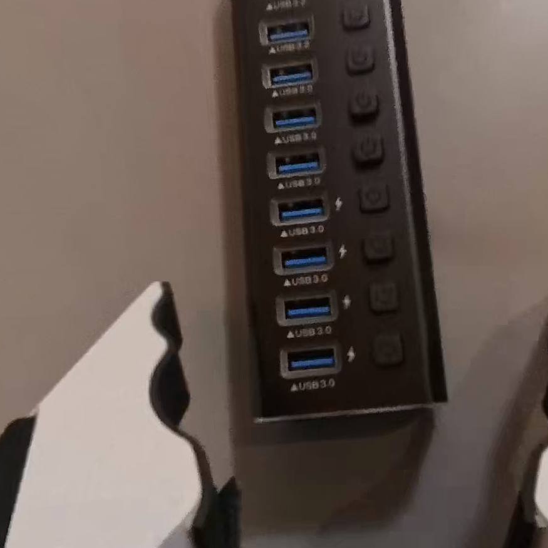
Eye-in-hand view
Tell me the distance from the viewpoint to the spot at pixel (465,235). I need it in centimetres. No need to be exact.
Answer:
15 cm
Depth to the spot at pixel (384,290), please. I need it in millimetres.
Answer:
126 mm
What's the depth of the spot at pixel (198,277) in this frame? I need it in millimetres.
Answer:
168 mm
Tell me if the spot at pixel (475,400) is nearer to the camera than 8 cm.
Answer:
no
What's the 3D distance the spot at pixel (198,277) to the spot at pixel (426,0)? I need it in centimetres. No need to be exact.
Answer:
12 cm
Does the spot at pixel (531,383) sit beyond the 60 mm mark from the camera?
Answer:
yes
